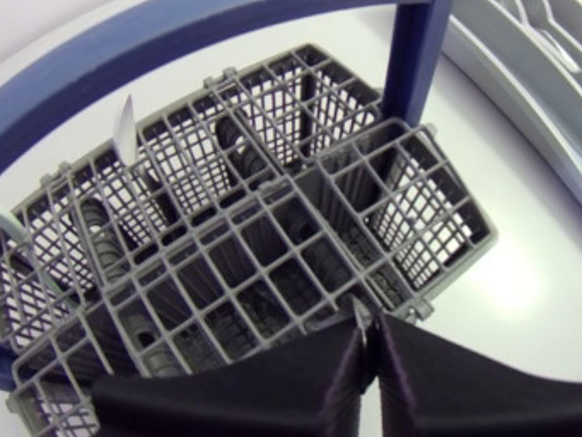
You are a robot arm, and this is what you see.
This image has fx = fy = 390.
Please determine how far apart the spot at (451, 64) and the basket at (270, 226) are. Use centimetres. 31.9 cm
Please determine how far apart the spot at (60, 151) and the spot at (581, 229) are. Use centimetres. 49.6 cm
Please determine how far apart the spot at (263, 43) and the spot at (581, 214) are. Use centimetres. 36.1 cm
Please determine how far apart the spot at (581, 207) and the spot at (495, 304) are. Use centimetres. 14.5 cm
The basket at (270, 226) — depth in centimetres? 16.1 cm
